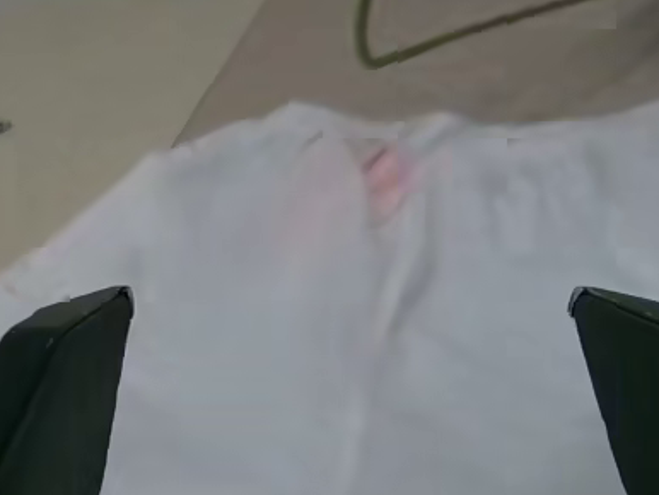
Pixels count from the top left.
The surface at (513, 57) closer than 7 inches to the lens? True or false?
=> false
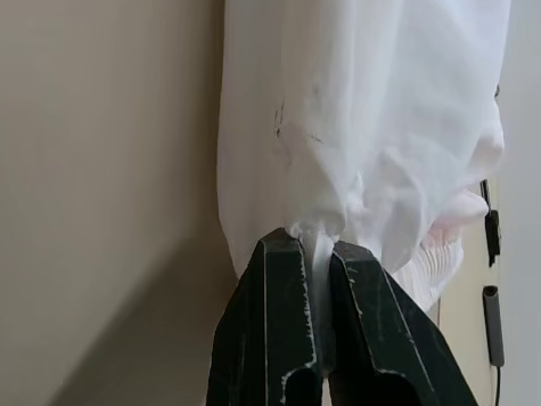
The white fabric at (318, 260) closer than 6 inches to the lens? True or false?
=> true
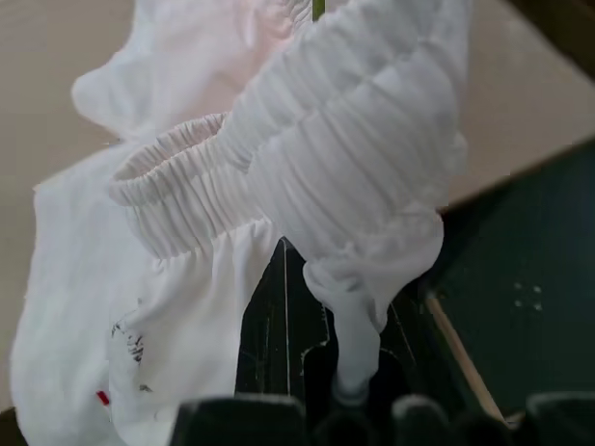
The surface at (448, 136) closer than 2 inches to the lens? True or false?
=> false
